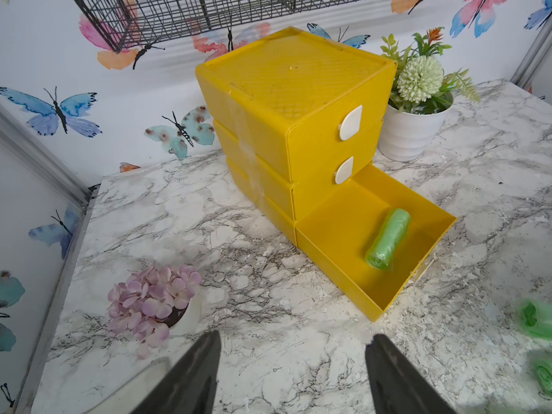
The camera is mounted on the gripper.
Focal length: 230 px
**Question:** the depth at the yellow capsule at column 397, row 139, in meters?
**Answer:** I don't see any yellow capsule in this image.

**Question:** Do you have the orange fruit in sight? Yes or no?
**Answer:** No.

